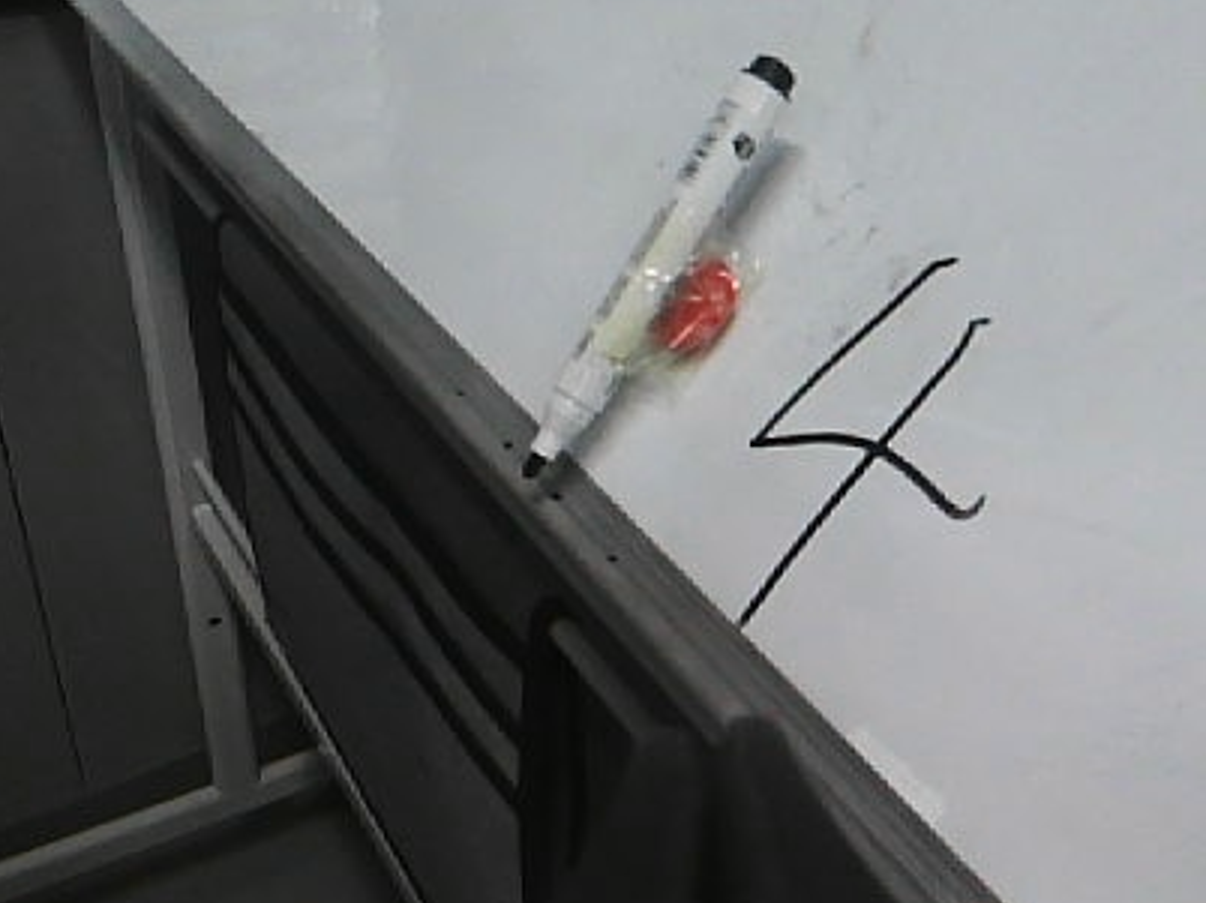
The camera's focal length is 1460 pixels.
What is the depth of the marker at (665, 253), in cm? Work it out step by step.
Real size ≈ 12.9 cm
Edge pixels: (536, 474), (778, 63)
Apparent size = √((778 - 536)² + (474 - 63)²) = 477 px
Distance from the camera = focal length · real size / apparent size = 1460 · 12.9 / 477 = 39.5 cm
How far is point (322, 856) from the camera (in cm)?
138.0
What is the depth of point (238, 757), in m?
1.333
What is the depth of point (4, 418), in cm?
106.9
